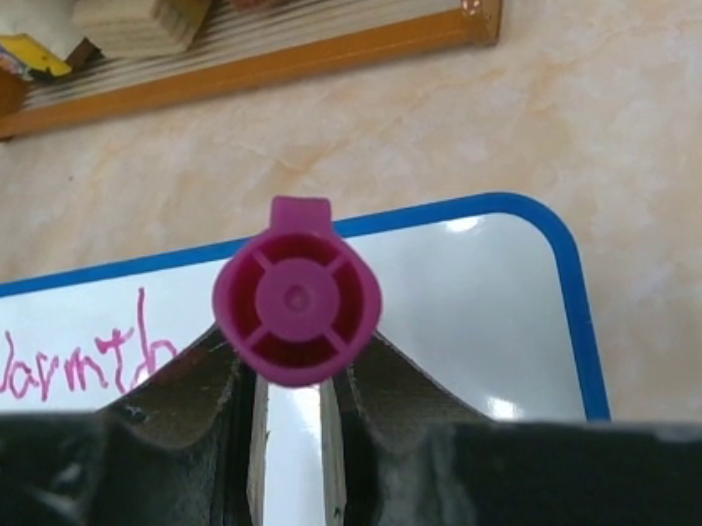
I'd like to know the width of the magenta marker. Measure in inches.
0.7 inches
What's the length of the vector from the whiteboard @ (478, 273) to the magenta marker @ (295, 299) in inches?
4.7 inches
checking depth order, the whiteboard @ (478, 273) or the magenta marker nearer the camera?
the magenta marker
